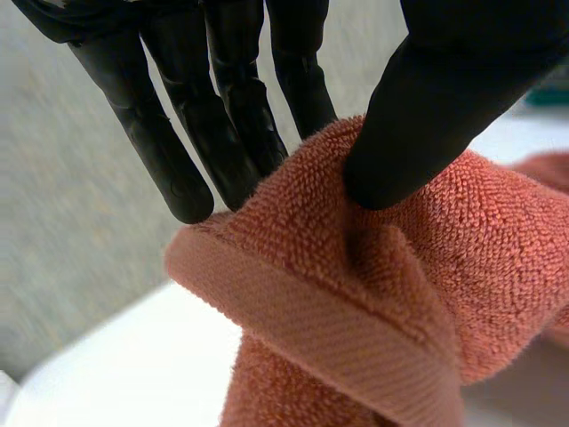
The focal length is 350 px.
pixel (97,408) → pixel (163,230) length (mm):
314
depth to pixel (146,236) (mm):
660
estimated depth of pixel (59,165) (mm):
579
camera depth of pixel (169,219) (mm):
668
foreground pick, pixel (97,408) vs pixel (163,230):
pixel (97,408)
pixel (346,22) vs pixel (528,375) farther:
pixel (346,22)
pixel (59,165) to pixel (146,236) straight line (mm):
186
